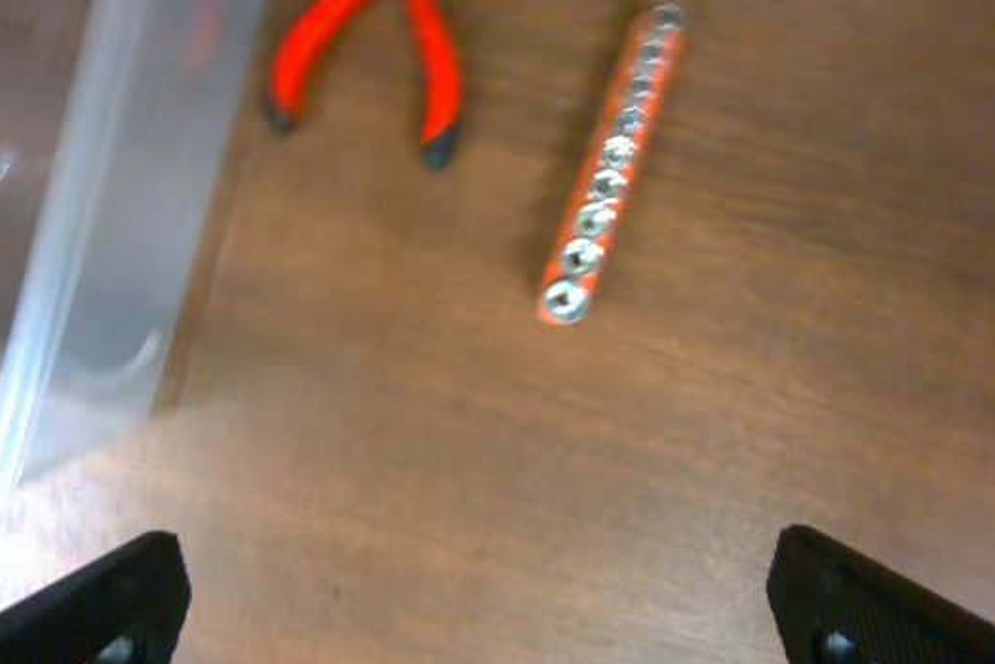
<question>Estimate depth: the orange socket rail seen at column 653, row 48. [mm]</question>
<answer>228</answer>
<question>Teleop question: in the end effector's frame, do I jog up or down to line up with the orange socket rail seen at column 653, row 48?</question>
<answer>up</answer>
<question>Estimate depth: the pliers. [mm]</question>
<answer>224</answer>
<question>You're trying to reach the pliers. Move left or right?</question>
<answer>left</answer>
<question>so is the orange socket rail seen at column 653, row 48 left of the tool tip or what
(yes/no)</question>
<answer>no</answer>
